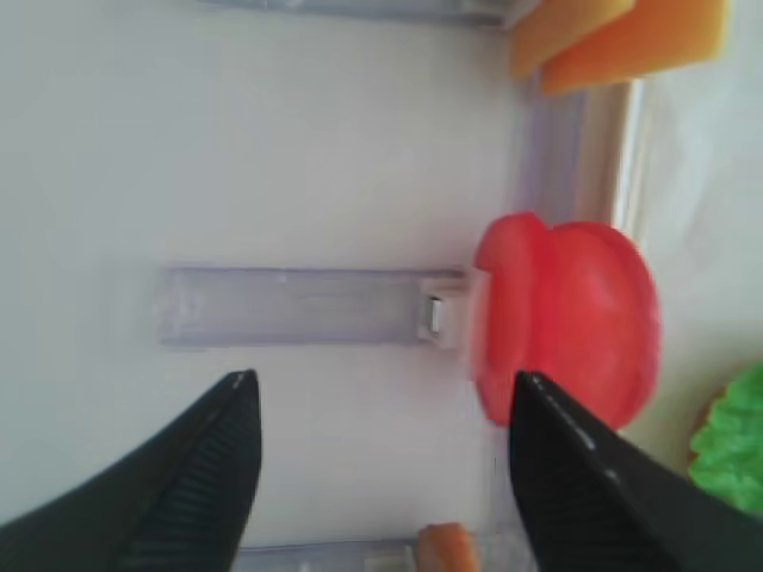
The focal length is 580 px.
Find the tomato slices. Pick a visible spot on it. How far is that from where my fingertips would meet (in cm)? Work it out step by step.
Where the fingertips would meet: at (387, 394), depth ≈ 12.1 cm
Tomato slices: at (566, 323), depth ≈ 20.5 cm
Forward = object depth - fingertip depth = 20.5 - 12.1 = 8.4 cm
Right of the fingertips ≈ 6.3 cm
Down from the fingertips ≈ -0.6 cm
Straight-line distance = sqrt(forward^2 + right^2 + down^2) = sqrt(8.4^2 + 6.3^2 + (-0.6)^2) = 10.5 cm
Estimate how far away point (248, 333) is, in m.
0.255
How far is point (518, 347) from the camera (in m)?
0.197
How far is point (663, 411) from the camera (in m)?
0.281
